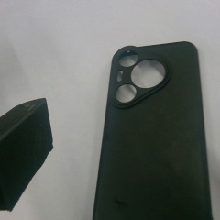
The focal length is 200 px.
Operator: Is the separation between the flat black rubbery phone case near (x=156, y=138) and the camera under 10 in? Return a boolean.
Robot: true
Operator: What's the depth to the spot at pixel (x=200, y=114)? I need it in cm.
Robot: 14.0 cm
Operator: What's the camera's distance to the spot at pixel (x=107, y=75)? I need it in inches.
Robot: 7.7 in
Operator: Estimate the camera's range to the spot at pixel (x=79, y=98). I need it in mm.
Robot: 194 mm
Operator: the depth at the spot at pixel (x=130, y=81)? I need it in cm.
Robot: 16.8 cm
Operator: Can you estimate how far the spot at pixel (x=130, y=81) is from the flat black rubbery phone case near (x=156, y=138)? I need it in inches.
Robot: 2.1 in
